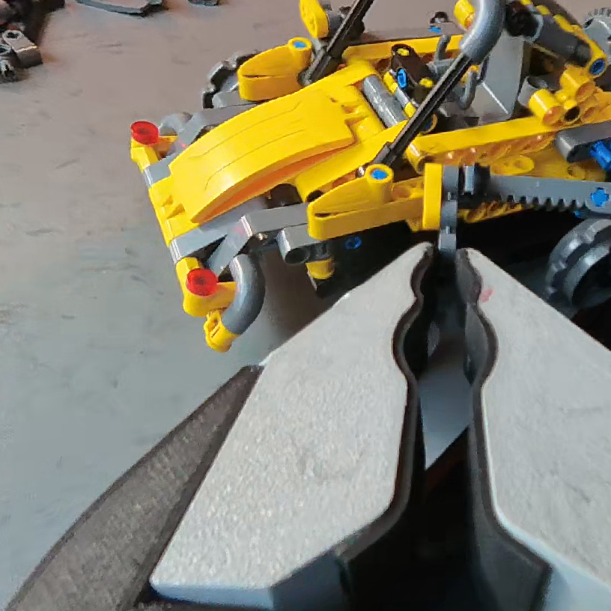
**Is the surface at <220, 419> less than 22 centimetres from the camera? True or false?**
true

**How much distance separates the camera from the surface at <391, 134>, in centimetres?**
Depth: 17.4 centimetres.

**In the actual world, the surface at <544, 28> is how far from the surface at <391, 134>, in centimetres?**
It comes to 5.1 centimetres.

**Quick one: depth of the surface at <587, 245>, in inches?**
6.8 inches.

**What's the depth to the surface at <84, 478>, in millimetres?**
Somewhere near 171 millimetres.

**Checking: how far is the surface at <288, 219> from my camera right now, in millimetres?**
Its depth is about 171 millimetres.

